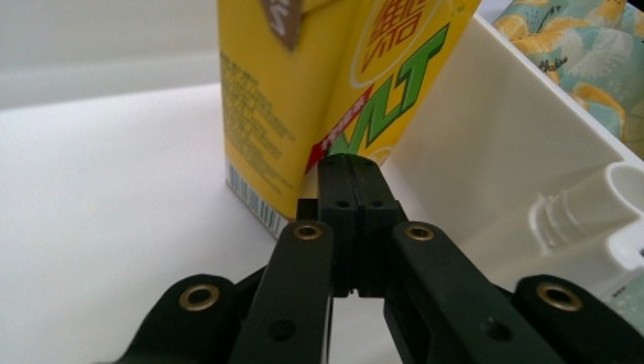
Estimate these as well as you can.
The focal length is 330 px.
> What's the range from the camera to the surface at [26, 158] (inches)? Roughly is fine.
6 in
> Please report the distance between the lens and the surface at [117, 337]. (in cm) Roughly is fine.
11 cm
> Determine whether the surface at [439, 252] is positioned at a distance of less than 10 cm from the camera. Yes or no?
Yes
